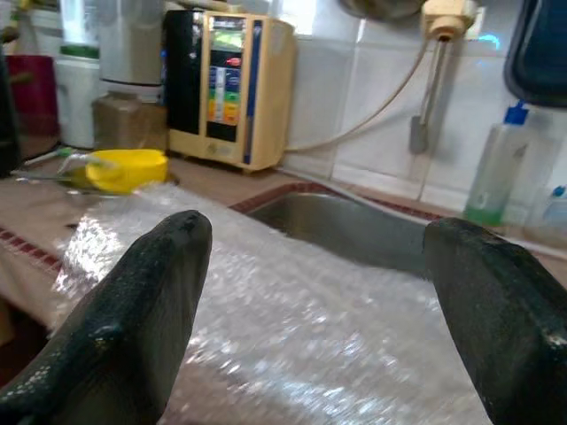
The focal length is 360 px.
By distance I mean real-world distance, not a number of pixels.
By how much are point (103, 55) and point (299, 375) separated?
0.689 m

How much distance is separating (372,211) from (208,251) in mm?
601

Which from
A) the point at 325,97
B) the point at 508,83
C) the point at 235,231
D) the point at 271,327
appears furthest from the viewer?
the point at 325,97

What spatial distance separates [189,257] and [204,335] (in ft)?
0.657

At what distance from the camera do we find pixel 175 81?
0.711m

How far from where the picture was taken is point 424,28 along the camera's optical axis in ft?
1.647

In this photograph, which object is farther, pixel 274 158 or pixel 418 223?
pixel 274 158

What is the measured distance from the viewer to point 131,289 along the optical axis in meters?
0.062

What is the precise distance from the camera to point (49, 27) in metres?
0.822

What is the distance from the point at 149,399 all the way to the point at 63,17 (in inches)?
34.32

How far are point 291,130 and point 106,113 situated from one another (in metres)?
0.379

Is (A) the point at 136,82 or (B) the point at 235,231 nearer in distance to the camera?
(B) the point at 235,231

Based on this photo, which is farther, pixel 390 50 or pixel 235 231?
pixel 390 50

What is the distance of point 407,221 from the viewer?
0.638 meters

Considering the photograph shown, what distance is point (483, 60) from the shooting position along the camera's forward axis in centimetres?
60.8

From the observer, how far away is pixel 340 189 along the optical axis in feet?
2.297

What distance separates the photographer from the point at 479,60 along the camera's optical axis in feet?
2.003

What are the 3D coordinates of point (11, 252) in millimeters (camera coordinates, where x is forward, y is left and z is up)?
(371, 282, -45)

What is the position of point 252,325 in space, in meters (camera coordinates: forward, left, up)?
(0.260, 0.021, -0.085)

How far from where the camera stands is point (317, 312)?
0.271m

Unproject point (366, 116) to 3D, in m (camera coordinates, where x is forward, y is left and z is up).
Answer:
(0.724, -0.175, 0.191)

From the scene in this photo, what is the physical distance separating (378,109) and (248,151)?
27.5 cm

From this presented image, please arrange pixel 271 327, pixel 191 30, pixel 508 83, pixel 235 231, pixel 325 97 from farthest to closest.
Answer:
pixel 325 97 → pixel 191 30 → pixel 508 83 → pixel 235 231 → pixel 271 327
